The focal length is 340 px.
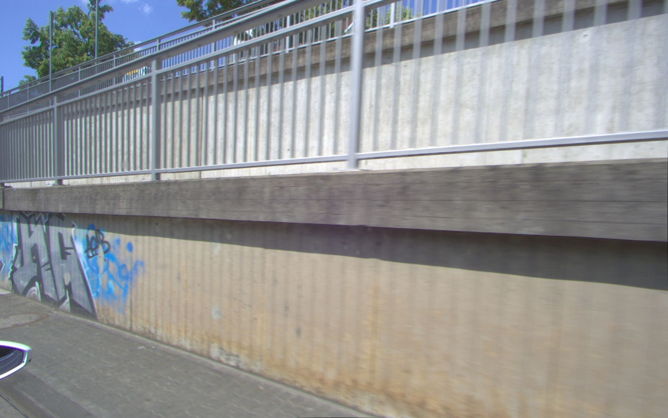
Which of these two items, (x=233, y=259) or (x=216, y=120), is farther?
(x=216, y=120)

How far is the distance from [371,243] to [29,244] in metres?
5.98

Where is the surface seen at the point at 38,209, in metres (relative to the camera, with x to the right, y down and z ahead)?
(-4.27, -0.09, 4.92)

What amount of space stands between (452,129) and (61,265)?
6067 millimetres

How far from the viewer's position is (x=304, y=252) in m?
2.52

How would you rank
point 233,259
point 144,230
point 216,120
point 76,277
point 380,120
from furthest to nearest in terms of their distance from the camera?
point 76,277 → point 144,230 → point 216,120 → point 233,259 → point 380,120

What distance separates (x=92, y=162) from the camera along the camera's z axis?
4.46m

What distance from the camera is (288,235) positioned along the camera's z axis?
2.60 m

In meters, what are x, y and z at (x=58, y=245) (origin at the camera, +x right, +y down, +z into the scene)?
(-3.92, 0.42, 4.85)

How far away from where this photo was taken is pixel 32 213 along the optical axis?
5.31 meters

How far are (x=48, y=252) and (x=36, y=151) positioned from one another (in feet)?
5.33

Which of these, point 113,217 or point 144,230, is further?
point 113,217

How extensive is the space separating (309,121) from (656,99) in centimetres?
450

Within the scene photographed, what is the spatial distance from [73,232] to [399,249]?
4.56 m

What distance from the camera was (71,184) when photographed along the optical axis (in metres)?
5.01

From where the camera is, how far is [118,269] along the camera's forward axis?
3.92 metres

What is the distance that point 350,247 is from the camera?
2.33 metres

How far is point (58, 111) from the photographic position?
4.81 meters

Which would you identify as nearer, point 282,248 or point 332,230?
point 332,230

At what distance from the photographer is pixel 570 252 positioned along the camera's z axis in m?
1.69

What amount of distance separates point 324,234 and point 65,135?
464 cm

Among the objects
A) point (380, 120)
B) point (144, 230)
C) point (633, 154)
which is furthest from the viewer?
point (633, 154)

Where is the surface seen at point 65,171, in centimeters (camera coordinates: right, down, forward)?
(-384, -60, 488)
